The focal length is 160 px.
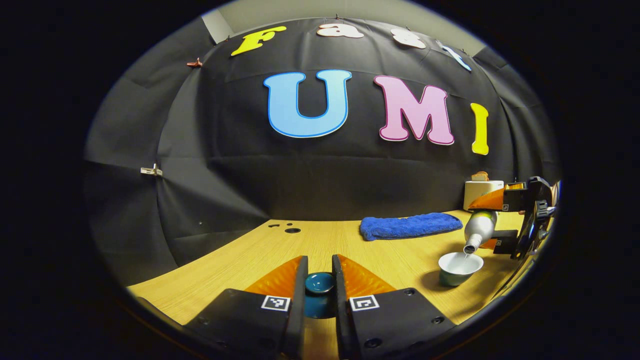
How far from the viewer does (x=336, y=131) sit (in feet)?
1.74

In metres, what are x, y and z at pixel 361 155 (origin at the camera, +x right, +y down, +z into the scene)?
(0.153, -0.119, 0.550)

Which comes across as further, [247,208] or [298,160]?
[247,208]

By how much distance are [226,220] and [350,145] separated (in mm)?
595

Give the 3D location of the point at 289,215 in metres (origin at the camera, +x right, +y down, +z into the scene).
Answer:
(-0.118, 0.145, 0.635)

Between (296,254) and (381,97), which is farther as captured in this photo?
(381,97)

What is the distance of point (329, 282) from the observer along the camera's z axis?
0.10m

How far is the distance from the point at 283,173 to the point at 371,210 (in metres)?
0.38

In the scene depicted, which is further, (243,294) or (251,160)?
(251,160)

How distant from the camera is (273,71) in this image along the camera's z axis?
47.1cm

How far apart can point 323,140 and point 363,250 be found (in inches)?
16.32

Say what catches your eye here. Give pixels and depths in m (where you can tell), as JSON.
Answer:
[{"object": "cup", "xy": [459, 267]}, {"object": "towel", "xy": [410, 225], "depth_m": 0.444}, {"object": "bench", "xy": [320, 245], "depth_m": 0.403}, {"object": "toaster", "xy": [479, 192]}, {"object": "table", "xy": [280, 245], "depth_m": 0.395}, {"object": "teacup lid", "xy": [319, 283], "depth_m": 0.095}]

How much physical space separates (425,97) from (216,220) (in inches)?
41.09

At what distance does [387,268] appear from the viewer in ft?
0.84

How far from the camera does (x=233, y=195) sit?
595 millimetres

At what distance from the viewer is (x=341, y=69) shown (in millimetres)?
472

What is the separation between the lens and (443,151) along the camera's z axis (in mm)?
514

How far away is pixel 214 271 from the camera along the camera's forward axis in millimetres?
215
